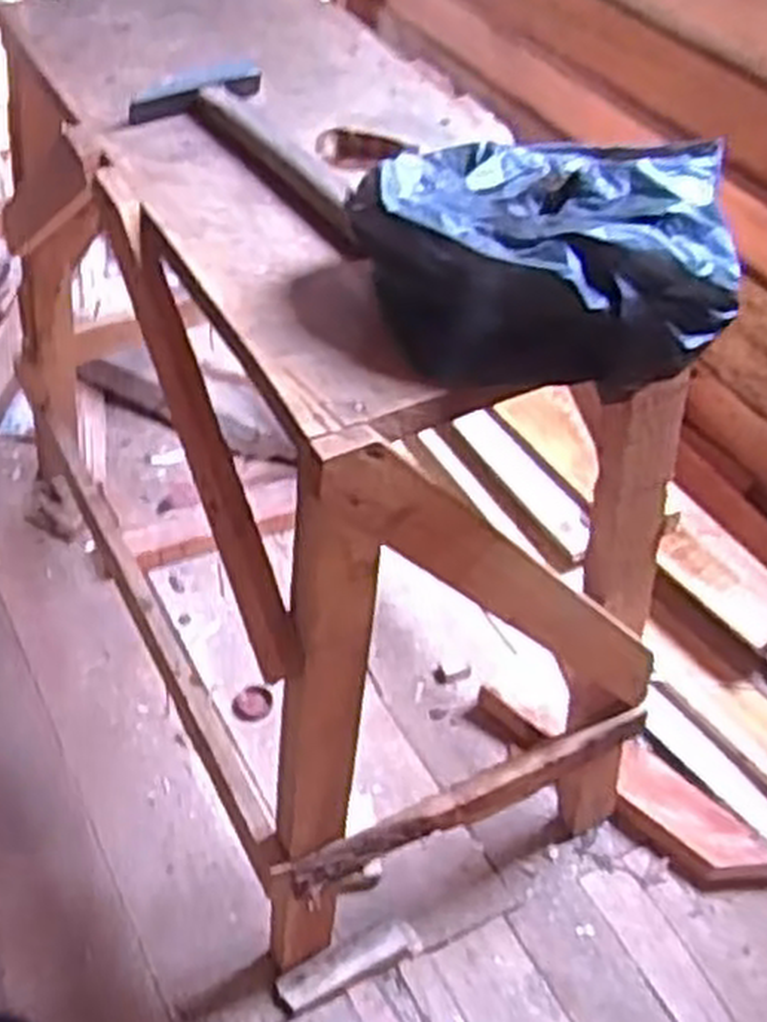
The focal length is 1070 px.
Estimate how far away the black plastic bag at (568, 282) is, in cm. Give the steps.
Edge pixels: (354, 242), (735, 242)
True size ≈ 23.9 cm
Size in pixels = 735 − 354 = 381 px
Depth = focal length × true size ÷ size in pixels = 1070 × 23.9 ÷ 381 = 67.1 cm
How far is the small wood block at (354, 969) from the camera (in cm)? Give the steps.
Edge pixels: (277, 1000), (414, 929)
True size ≈ 14.6 cm
Size in pixels = √((414 − 277)² + (1000 − 929)²) = 154 px
Depth = focal length × true size ÷ size in pixels = 1070 × 14.6 ÷ 154 = 101.4 cm
